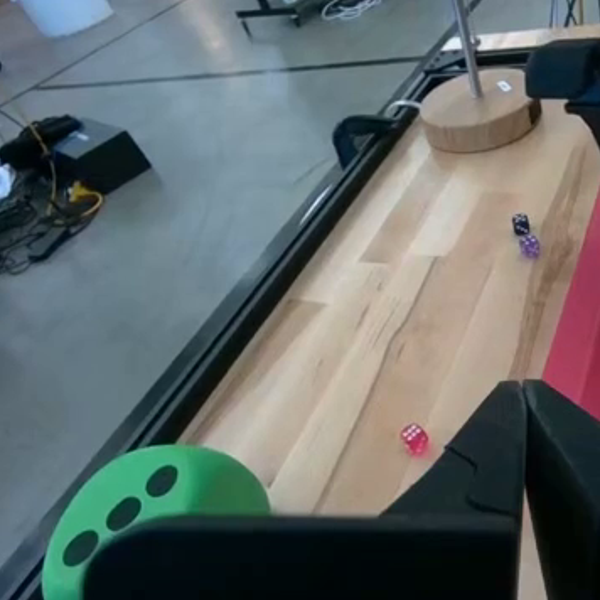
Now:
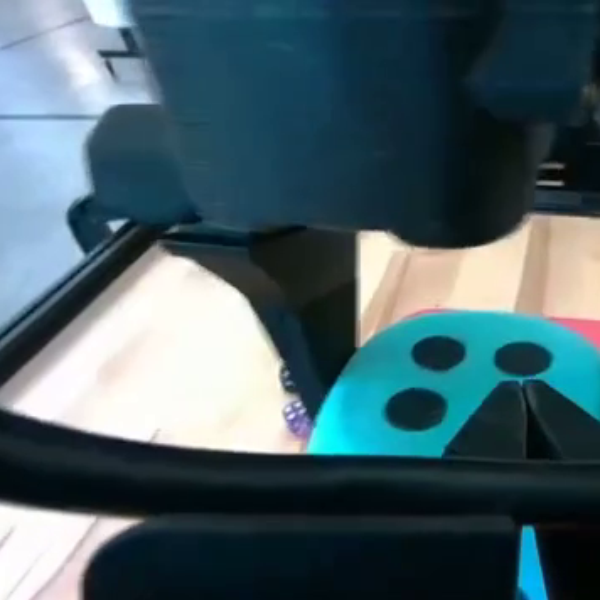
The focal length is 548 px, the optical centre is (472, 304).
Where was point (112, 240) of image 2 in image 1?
[364, 148]
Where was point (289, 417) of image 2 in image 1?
[524, 244]
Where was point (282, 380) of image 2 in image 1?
[514, 225]
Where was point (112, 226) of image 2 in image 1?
[358, 140]
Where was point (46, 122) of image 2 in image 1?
[196, 80]
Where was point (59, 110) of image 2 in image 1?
[206, 69]
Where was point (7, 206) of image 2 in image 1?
[178, 156]
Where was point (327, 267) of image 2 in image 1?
out of view
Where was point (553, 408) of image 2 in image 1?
on the gripper
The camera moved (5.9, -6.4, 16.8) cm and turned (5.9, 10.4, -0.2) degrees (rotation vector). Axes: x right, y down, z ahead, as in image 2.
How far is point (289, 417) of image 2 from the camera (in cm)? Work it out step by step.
In image 1: (524, 244)
Lens distortion: small
Corrected for the turn = (524, 244) rotated by (-5.9, -10.4, 0.2) degrees = (424, 301)
Shift in x = 424 - 289 = 135 px
Pixels from centre = 424 - 472 = -48 px
Depth = (focal length × move right - pixels from centre × move ahead) / shift = (548 × 5.9 - (-48) × 16.8) / 135 = (3233.2 - (-806.4)) / 135 = 4039.6 / 135 = 29.9 cm
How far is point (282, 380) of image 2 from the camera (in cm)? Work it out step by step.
In image 1: (514, 225)
Lens distortion: small
Corrected for the turn = (514, 225) rotated by (-5.9, -10.4, 0.2) degrees = (414, 282)
Shift in x = 414 - 282 = 132 px
Pixels from centre = 414 - 472 = -58 px
Depth = (focal length × move right - pixels from centre × move ahead) / shift = (548 × 5.9 - (-58) × 16.8) / 132 = (3233.2 - (-974.4)) / 132 = 4207.6 / 132 = 31.9 cm
